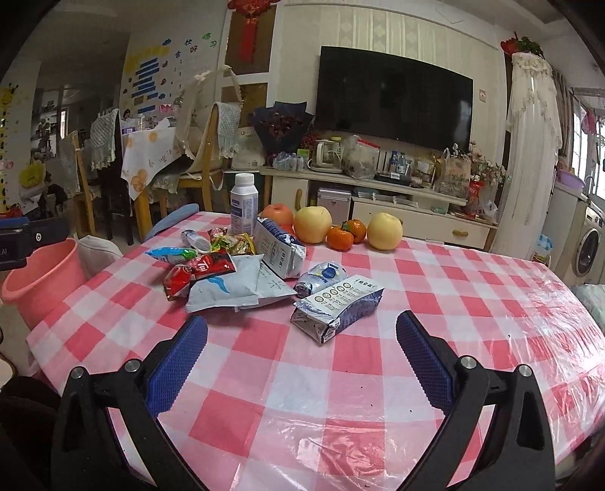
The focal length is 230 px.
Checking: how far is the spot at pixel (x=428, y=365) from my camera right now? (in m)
Roughly 0.073 metres
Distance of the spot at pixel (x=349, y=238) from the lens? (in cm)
Roughly 46.0 centimetres
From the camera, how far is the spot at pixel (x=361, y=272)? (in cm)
Roughly 40.1 centimetres
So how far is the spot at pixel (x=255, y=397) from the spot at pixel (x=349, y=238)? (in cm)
Roughly 34.8 centimetres
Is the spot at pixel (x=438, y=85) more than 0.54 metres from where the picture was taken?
Yes
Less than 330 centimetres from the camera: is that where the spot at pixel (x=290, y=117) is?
Yes
